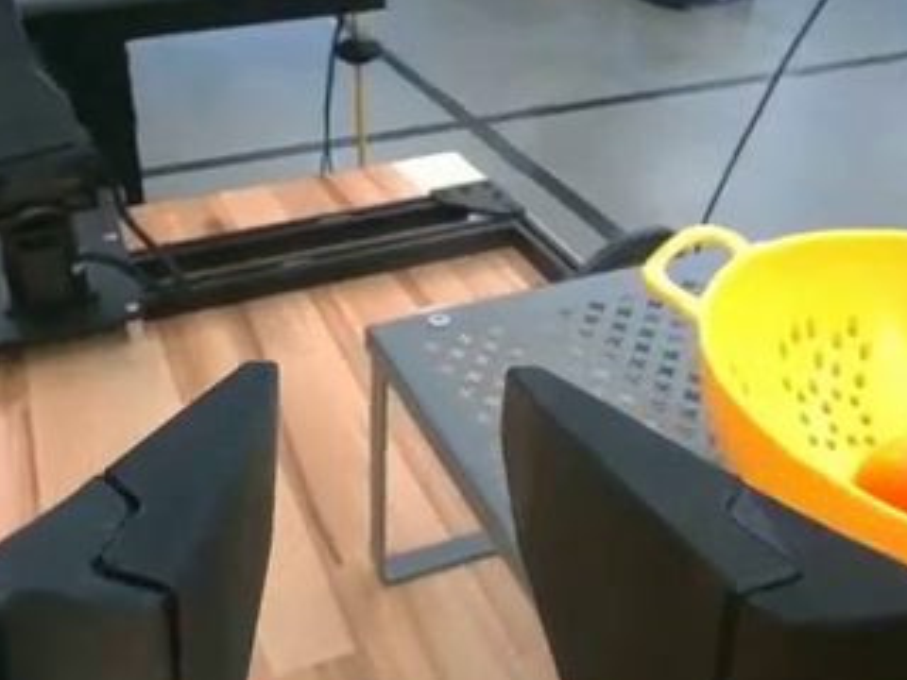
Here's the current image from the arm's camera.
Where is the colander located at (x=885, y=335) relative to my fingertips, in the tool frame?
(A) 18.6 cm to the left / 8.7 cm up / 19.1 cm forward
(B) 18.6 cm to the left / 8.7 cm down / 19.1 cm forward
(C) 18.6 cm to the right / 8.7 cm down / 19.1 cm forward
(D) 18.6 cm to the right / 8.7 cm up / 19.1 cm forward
C
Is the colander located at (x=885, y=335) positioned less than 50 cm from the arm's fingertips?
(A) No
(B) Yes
B
